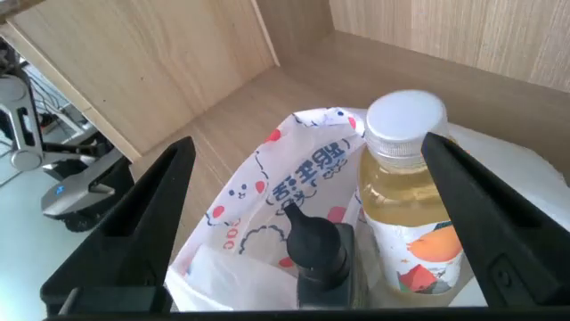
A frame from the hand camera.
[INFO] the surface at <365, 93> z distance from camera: 450 millimeters.
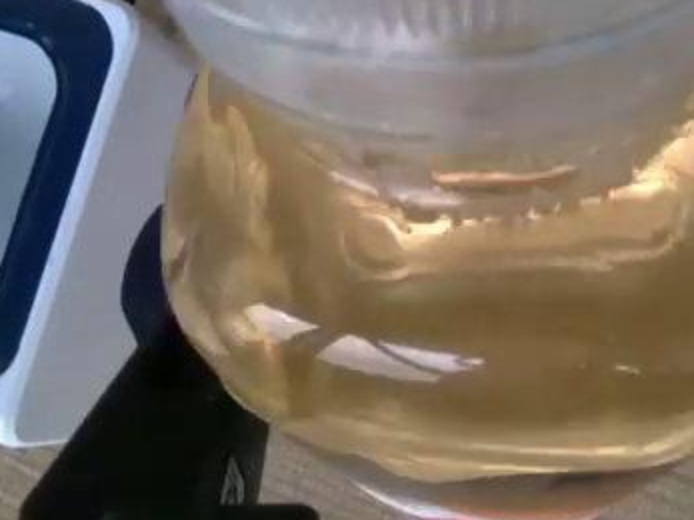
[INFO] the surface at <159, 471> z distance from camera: 76 millimeters.
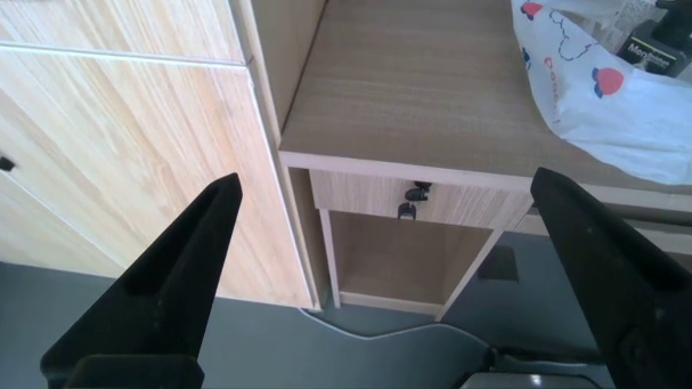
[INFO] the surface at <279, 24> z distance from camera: 409 millimeters.
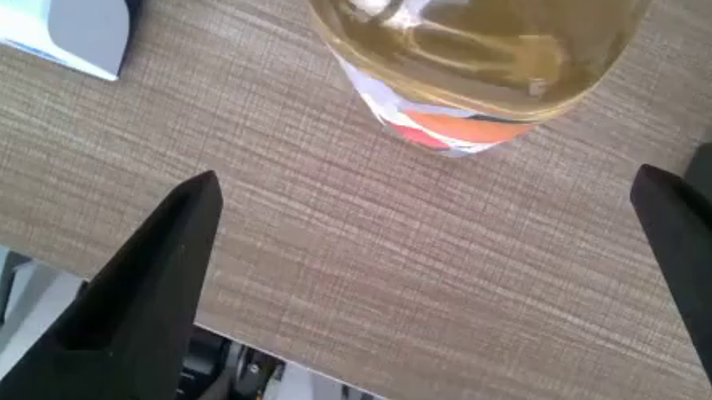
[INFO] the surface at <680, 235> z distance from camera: 102 millimeters.
